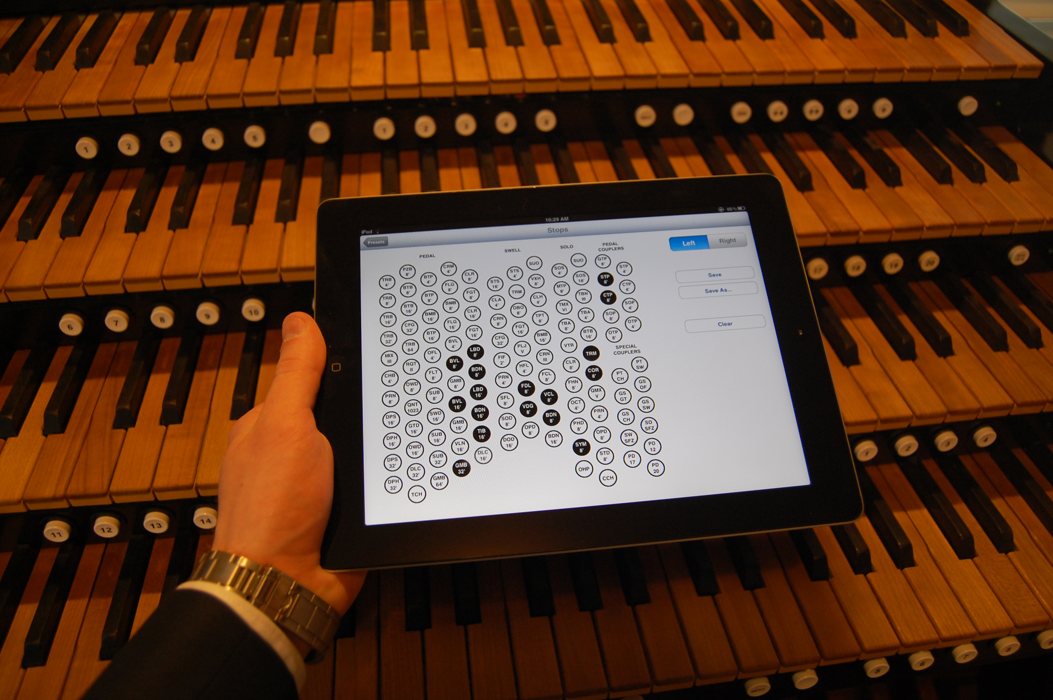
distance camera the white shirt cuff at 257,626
297 mm
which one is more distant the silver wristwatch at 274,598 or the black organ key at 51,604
The black organ key
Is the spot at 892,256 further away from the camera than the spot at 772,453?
Yes
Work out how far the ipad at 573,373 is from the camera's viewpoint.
334 mm
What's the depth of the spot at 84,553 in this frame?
449 mm
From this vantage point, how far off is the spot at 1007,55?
494 mm
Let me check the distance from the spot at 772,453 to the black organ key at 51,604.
411 mm
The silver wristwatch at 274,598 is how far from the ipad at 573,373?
163 mm
